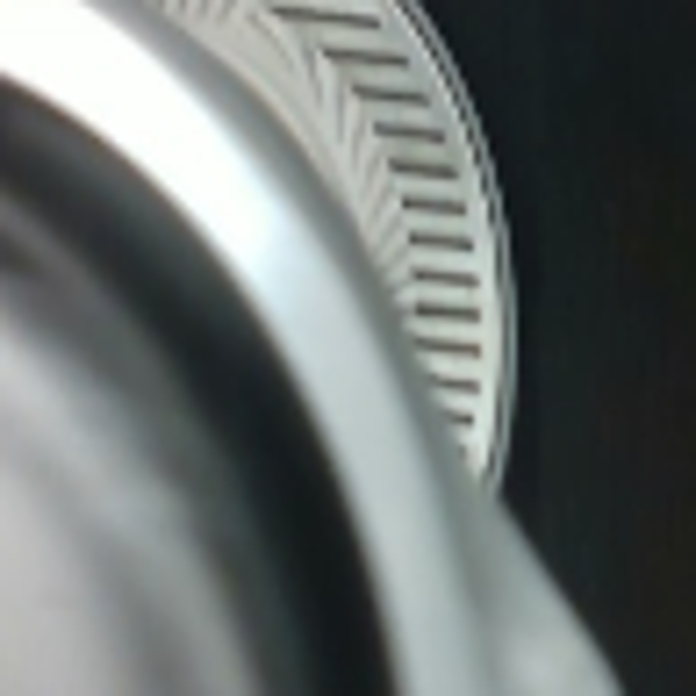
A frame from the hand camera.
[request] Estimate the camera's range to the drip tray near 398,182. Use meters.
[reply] Maybe 0.424 meters.
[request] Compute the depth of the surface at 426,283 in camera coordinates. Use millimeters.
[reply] I'd say 427 millimeters.
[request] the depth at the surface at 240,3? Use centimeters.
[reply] The depth is 42.4 centimeters.
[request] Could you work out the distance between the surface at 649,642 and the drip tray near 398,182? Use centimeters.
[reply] The distance is about 10.7 centimeters.
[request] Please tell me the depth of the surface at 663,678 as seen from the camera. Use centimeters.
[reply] The camera is 45.5 centimeters from the surface at 663,678.
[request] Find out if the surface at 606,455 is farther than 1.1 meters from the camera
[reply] No
